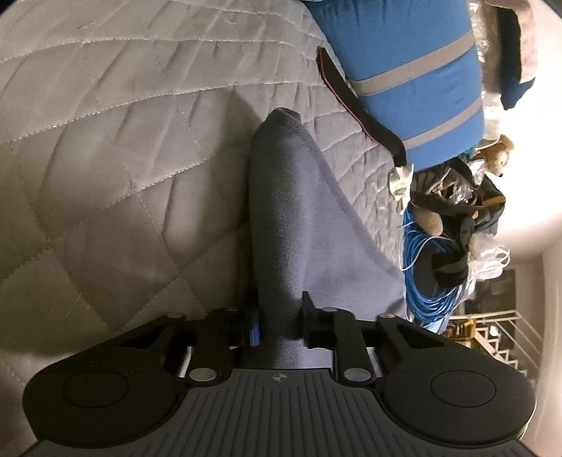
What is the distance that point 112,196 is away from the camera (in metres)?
0.093

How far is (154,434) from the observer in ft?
0.126

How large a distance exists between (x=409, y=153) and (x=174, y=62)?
25.33 inches

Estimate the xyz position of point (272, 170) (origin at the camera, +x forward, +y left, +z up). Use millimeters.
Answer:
(140, 3, 36)

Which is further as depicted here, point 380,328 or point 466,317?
point 466,317

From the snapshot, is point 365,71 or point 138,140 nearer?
point 138,140

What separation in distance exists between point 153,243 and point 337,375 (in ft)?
0.301

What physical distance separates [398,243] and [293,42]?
1.675ft

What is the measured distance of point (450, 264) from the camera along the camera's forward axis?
69.2cm

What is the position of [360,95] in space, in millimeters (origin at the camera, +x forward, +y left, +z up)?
(449, -163, 283)

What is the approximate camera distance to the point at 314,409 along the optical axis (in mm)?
50

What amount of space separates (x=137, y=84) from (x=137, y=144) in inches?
1.35

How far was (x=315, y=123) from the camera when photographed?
28.6cm

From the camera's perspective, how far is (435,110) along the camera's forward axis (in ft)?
1.525

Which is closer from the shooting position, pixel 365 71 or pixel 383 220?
pixel 365 71

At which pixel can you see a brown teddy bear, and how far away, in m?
(495,155), 0.785 m

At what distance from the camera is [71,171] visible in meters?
0.077

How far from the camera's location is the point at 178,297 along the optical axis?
0.116 m
